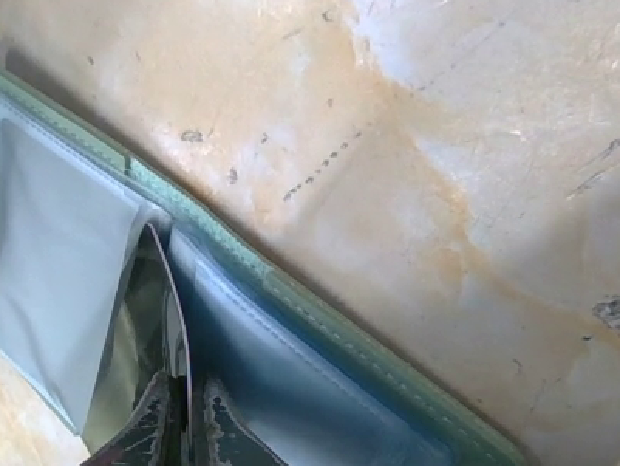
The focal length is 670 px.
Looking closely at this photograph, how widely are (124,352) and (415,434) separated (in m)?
0.078

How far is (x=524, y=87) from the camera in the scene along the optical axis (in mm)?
100

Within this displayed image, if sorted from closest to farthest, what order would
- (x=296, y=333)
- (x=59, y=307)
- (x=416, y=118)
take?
1. (x=416, y=118)
2. (x=296, y=333)
3. (x=59, y=307)

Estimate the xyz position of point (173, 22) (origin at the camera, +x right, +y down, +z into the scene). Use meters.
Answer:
(-0.027, -0.042, 0.135)

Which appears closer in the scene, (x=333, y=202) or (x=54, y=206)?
(x=333, y=202)

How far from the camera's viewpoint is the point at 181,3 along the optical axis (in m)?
0.132

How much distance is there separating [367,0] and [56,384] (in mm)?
145

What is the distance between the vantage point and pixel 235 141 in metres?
0.134

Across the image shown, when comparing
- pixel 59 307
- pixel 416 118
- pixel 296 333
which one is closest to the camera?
pixel 416 118

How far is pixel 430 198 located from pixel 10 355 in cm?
15.5

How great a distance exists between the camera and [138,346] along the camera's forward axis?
159 mm

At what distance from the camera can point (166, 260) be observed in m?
0.145

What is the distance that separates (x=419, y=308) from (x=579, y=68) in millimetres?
45

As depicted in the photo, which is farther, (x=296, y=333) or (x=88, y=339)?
(x=88, y=339)

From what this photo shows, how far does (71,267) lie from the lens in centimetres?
16.9

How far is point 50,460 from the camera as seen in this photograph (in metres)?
0.227

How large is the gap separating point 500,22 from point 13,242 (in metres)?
0.141

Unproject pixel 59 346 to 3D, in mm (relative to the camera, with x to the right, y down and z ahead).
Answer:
(-73, 33, 185)

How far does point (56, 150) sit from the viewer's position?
158 millimetres

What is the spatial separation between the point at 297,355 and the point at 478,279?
1.52 inches

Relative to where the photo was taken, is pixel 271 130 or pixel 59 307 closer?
pixel 271 130

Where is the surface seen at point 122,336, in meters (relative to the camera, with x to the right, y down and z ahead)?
(-0.048, 0.026, 0.164)

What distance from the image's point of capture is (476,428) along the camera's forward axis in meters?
0.117
